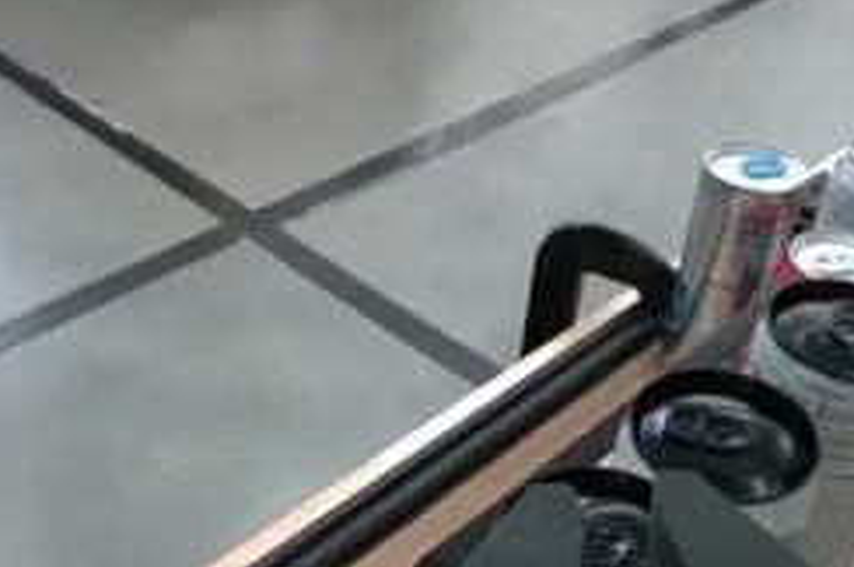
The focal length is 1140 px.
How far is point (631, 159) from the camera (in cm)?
270.7
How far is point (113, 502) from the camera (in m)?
1.68
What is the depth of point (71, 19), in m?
3.06
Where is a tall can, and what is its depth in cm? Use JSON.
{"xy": [715, 425], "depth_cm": 31.7}
